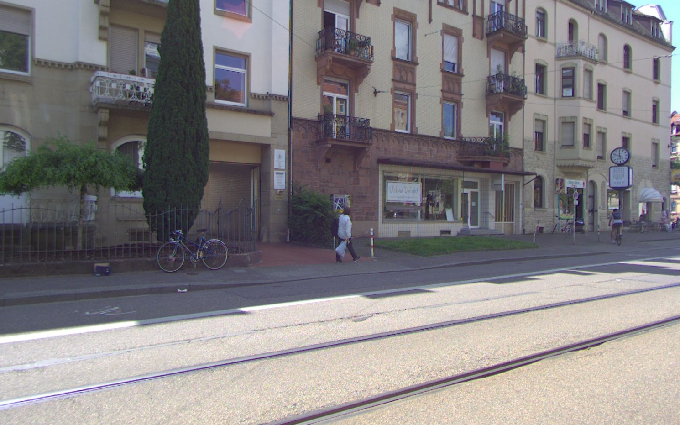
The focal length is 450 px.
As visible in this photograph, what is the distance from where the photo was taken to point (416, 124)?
915 inches

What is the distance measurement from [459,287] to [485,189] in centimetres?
1878

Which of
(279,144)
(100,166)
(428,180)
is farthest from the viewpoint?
(428,180)

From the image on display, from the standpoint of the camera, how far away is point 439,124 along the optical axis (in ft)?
79.6

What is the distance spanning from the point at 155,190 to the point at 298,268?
155 inches

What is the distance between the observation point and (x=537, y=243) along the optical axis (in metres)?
20.1

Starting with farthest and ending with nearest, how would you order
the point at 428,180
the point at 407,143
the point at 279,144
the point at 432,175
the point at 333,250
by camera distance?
the point at 428,180 → the point at 432,175 → the point at 407,143 → the point at 279,144 → the point at 333,250

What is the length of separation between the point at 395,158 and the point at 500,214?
1006cm

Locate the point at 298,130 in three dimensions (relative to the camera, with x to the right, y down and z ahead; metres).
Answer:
(-1.78, -3.37, 19.19)

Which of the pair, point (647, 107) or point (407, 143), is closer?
point (407, 143)

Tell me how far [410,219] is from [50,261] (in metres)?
17.0

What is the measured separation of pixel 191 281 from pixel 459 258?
28.0 feet

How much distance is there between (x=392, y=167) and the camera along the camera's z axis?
22.3 meters

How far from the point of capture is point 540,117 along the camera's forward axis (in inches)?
1167

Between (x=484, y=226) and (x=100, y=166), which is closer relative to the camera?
(x=100, y=166)

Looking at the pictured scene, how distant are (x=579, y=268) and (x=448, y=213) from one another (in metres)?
12.8

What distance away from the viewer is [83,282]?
824 cm

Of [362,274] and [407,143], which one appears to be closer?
[362,274]

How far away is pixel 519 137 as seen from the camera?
93.3 ft

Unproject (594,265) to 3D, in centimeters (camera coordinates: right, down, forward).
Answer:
(708, 142, 1291)

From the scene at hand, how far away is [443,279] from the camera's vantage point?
10052 millimetres

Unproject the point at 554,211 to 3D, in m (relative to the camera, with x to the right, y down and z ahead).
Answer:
(14.07, -0.10, 30.32)

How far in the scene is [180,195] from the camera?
428 inches
